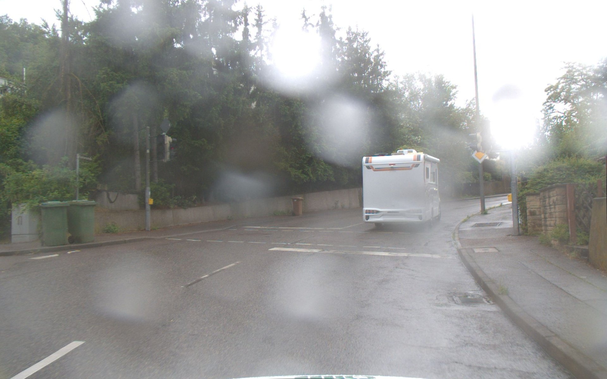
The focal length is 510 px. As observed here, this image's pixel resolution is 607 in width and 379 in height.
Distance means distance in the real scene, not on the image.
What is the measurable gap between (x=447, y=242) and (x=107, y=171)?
13029 millimetres

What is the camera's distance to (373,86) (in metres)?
37.9

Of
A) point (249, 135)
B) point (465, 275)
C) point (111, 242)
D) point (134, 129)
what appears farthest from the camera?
point (249, 135)

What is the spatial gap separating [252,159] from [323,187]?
7.45 m

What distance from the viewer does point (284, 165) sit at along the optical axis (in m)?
26.3

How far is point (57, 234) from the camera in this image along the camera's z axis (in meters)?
12.7

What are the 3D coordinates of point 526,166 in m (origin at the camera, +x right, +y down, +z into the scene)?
(7.50, -0.66, 17.54)

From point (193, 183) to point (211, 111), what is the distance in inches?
118

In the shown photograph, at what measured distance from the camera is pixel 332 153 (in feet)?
102

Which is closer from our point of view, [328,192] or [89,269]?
[89,269]

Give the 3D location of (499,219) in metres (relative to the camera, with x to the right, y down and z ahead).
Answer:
(7.60, 1.24, 20.33)

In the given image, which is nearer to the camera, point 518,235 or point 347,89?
point 518,235

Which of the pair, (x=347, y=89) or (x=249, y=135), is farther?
(x=347, y=89)

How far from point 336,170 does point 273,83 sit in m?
7.07

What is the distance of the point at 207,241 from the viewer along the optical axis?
48.1 feet

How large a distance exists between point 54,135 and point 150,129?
329 centimetres

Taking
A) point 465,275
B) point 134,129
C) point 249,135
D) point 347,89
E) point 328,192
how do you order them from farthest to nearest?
point 347,89
point 328,192
point 249,135
point 134,129
point 465,275

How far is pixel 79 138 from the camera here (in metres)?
17.1

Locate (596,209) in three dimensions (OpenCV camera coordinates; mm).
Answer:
(5086, 391, 9002)

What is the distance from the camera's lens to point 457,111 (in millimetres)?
53625

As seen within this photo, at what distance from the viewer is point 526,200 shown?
14.3 meters

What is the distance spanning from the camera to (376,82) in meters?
39.4

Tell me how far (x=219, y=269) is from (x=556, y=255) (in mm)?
6555
